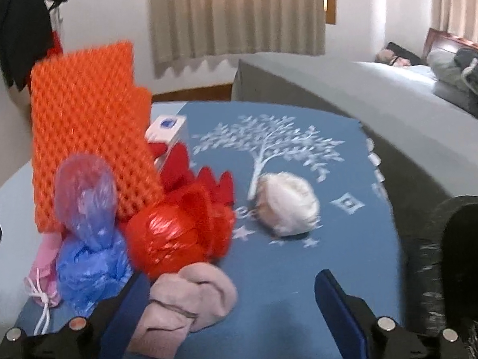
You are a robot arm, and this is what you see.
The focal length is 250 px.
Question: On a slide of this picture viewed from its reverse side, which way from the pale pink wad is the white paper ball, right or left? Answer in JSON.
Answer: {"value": "left"}

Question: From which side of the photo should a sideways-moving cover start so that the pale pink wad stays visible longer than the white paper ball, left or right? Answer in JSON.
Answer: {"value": "right"}

